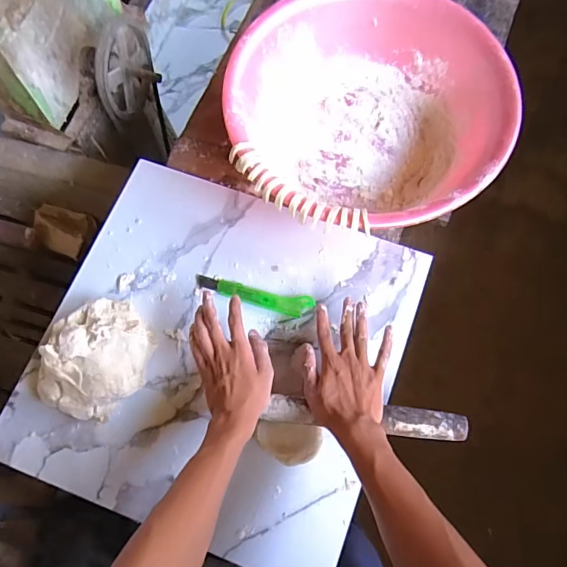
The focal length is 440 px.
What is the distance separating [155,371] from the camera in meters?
0.609

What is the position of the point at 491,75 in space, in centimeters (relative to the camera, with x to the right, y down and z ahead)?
(30.9, -30.6, 67.7)

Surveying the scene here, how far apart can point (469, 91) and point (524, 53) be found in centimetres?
140.6

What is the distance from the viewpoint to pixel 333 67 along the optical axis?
780 millimetres

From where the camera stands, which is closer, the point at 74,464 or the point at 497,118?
the point at 74,464

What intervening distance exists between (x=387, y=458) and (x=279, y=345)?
0.232 meters

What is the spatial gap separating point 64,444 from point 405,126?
0.713 metres

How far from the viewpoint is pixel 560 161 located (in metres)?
1.848

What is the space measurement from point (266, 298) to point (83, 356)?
0.835 ft

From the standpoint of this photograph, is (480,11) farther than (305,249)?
Yes

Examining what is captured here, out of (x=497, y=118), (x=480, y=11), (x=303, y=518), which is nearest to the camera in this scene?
(x=303, y=518)

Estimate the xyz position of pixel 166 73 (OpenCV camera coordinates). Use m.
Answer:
(-0.480, -0.856, 1.886)

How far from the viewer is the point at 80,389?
1.830 feet

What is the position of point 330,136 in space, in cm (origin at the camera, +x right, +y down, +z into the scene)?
(7.8, -24.2, 75.1)

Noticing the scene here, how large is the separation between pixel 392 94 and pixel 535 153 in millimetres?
1401

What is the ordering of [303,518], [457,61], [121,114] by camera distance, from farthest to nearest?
[121,114] → [457,61] → [303,518]

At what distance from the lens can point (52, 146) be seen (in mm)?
971

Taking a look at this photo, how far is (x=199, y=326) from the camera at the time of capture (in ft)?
1.804

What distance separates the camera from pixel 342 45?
2.512 ft

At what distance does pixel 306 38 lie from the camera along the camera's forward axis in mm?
738

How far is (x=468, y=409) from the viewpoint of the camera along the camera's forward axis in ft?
4.819

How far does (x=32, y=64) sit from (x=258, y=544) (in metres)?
0.911

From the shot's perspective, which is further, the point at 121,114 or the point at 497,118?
the point at 121,114
